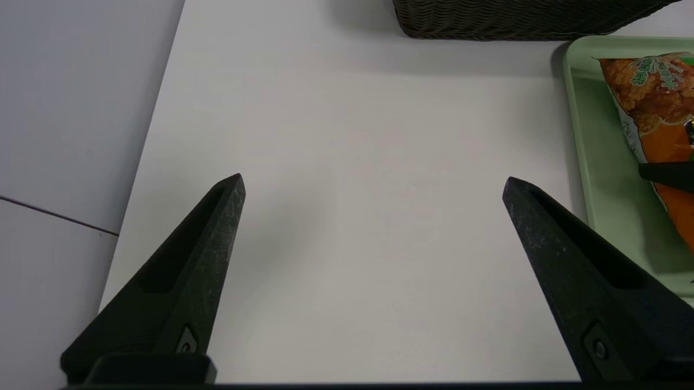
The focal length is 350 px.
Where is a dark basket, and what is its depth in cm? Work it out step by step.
Pixel: (435, 19)
Edges: (398, 20), (634, 20)
Span in the image = 634 - 398 = 236 px
True span ~ 23.2 cm
Depth = focal length * true span / span in the image = 350 * 23.2 / 236 = 34.4 cm
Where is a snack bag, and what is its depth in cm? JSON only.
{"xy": [649, 80], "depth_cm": 30.7}
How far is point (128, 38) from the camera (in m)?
0.337
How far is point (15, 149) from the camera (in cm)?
23.2
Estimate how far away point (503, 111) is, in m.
0.356
